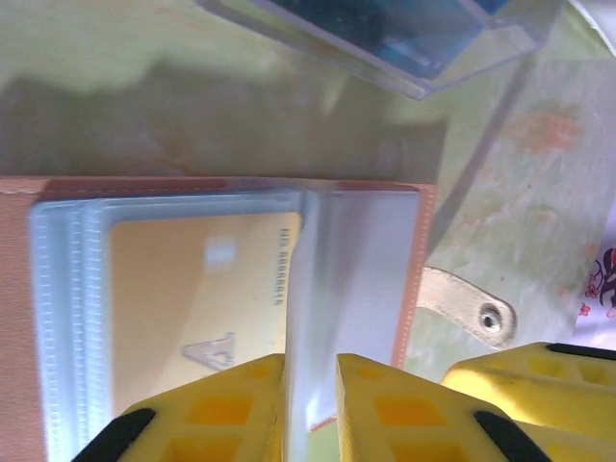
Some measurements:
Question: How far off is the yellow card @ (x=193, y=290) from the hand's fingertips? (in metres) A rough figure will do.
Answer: 0.03m.

